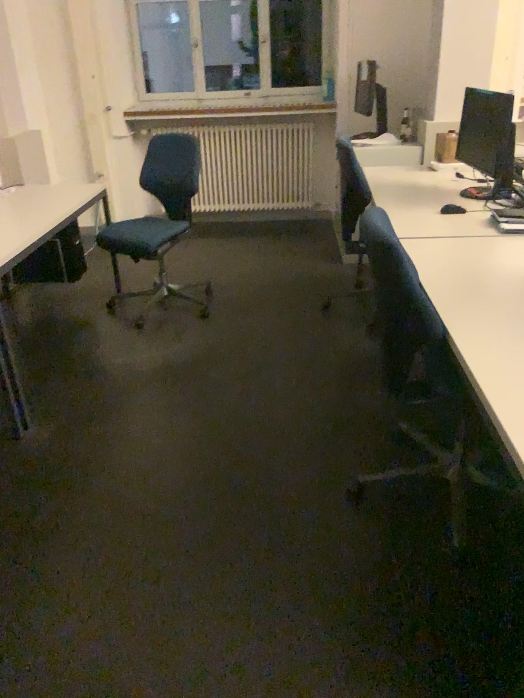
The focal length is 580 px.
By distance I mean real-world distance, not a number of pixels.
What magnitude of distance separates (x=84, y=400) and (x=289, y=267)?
6.65ft

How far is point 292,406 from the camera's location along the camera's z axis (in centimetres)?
259

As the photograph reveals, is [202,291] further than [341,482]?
Yes

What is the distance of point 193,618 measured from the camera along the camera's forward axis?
162 cm

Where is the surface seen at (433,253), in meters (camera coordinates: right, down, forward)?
(0.63, -0.32, 2.13)

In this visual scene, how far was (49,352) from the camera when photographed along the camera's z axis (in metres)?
3.13

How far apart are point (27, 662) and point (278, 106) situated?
175 inches

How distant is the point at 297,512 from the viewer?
78.0 inches

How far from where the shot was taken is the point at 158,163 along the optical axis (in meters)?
3.47

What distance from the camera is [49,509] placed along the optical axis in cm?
204

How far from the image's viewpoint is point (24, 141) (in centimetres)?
421

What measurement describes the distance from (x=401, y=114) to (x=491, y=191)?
2.22 m

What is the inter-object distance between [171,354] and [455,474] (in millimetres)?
1587

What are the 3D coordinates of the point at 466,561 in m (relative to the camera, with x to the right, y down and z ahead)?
(0.63, 0.67, 1.77)

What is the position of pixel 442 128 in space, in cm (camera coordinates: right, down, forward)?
(114, -134, 364)

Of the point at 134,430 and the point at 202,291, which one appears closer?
the point at 134,430

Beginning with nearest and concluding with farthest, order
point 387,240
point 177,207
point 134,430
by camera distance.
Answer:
point 387,240
point 134,430
point 177,207

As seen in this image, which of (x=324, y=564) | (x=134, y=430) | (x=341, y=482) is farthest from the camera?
(x=134, y=430)

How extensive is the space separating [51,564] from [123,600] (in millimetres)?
292

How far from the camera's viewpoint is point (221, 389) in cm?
273

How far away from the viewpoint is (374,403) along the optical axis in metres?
2.57

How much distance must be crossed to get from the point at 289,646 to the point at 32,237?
200 centimetres

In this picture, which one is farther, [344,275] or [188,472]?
[344,275]
